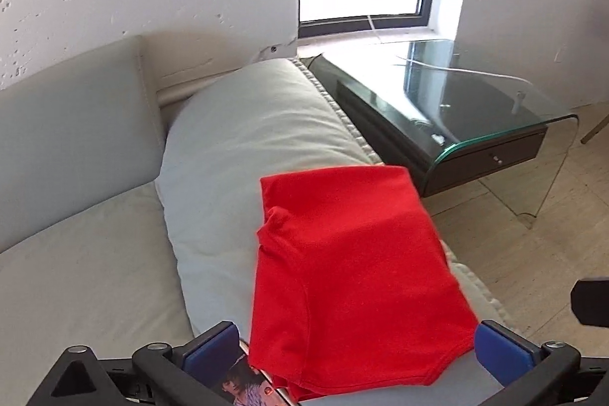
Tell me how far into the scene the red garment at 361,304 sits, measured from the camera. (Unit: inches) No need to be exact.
14 in.
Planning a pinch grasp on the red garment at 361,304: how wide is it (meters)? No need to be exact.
It measures about 0.20 m.
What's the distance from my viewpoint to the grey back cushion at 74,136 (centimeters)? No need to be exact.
About 48 cm.
